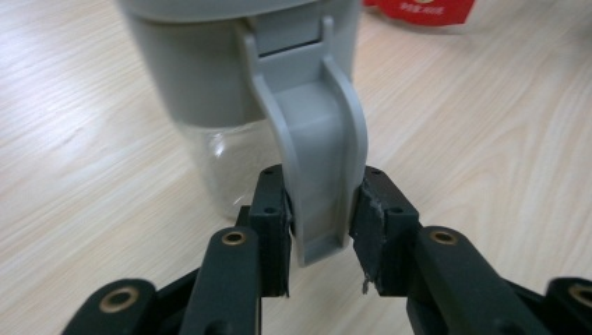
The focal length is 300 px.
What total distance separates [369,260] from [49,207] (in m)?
0.169

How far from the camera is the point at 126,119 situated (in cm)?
19.7

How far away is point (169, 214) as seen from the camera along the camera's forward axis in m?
0.157

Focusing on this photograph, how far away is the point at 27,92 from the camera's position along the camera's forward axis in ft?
0.701

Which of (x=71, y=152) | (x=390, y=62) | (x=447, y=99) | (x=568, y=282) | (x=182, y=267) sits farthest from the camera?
(x=390, y=62)

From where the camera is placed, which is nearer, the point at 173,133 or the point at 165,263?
the point at 165,263

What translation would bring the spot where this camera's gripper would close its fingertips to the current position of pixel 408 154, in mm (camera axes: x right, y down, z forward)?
(56, -15, 64)

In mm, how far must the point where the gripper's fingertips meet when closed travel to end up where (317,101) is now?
43

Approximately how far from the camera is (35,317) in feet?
0.421

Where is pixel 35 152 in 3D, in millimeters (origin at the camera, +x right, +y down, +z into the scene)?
(-157, -9, 181)

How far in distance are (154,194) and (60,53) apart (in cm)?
17.4

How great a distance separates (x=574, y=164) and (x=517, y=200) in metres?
0.049

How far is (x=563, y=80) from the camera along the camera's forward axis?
0.217 m

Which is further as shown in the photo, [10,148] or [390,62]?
[390,62]

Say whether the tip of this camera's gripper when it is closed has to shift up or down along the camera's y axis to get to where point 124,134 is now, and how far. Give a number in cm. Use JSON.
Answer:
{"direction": "up", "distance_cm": 2.8}

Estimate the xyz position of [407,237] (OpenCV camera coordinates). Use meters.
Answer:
(0.027, 0.017, 0.075)

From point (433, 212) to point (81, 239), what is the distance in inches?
6.99

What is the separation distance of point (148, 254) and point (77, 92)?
5.71 inches

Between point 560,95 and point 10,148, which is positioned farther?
point 560,95

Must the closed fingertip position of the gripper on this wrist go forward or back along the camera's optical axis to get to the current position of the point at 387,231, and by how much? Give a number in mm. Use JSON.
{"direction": "back", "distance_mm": 39}

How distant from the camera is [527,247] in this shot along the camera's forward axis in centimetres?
14.5

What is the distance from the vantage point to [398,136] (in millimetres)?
186

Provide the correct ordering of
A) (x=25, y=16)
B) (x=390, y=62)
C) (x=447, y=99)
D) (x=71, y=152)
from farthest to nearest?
(x=25, y=16) > (x=390, y=62) > (x=447, y=99) > (x=71, y=152)

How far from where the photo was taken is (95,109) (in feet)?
0.667

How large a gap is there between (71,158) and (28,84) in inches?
3.64

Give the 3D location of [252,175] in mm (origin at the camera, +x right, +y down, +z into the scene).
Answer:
(-25, 4, 171)

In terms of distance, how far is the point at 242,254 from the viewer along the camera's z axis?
0.065m
